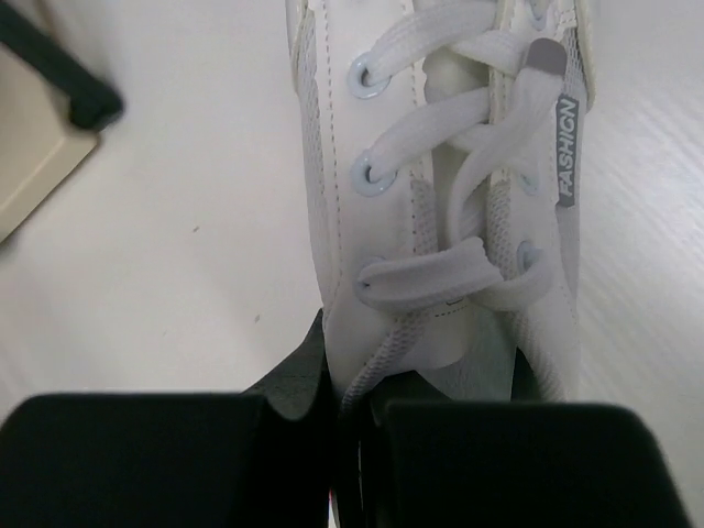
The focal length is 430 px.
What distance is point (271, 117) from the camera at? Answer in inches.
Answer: The camera is 9.6 in from point (271, 117).
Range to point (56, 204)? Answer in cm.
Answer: Somewhere near 33.9 cm.
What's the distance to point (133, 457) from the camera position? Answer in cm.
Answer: Close to 3.1 cm.
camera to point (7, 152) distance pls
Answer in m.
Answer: The depth is 0.306 m.
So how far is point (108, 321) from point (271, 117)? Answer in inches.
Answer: Around 8.3 in, point to point.
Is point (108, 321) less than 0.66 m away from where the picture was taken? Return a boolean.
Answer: True
